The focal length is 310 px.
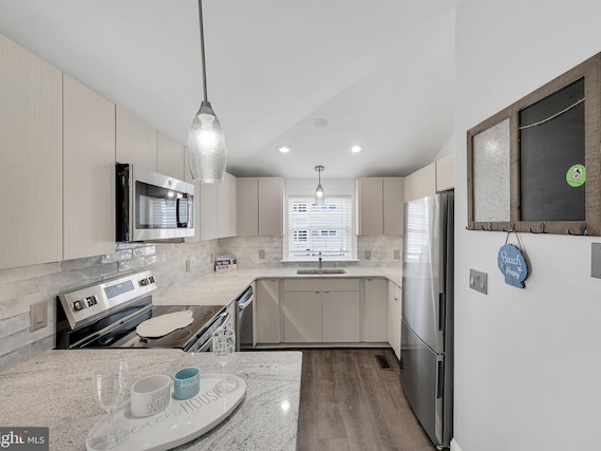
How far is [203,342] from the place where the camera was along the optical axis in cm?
183

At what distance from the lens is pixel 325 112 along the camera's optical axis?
285 cm

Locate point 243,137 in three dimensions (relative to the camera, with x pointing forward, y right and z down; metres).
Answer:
(2.88, -0.52, -0.82)

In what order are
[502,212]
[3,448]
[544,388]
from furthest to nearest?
[502,212] > [544,388] > [3,448]

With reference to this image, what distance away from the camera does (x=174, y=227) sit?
1.93 meters

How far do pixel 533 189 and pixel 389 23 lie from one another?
1.16 meters

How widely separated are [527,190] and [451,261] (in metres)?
0.82

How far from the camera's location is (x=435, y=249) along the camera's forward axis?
6.42ft

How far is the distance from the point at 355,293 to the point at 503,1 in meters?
2.90

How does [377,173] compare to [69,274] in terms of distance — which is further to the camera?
[377,173]

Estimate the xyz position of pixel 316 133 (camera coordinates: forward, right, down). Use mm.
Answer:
(3214, 173, -964)

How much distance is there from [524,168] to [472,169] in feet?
1.24

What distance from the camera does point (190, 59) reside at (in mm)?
1649

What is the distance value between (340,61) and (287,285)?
246 cm

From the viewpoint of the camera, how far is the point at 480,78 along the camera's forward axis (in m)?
1.53

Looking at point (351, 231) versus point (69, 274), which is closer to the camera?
point (69, 274)

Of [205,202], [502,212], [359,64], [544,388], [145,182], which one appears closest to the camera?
[544,388]

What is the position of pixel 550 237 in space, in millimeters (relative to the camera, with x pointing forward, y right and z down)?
(1078, 914, 42)

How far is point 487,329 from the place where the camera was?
1467 millimetres

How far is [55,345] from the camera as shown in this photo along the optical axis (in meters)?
1.57

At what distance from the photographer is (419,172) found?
3.19 meters

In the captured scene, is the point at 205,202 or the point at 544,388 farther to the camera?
the point at 205,202

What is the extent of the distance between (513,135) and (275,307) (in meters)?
2.99
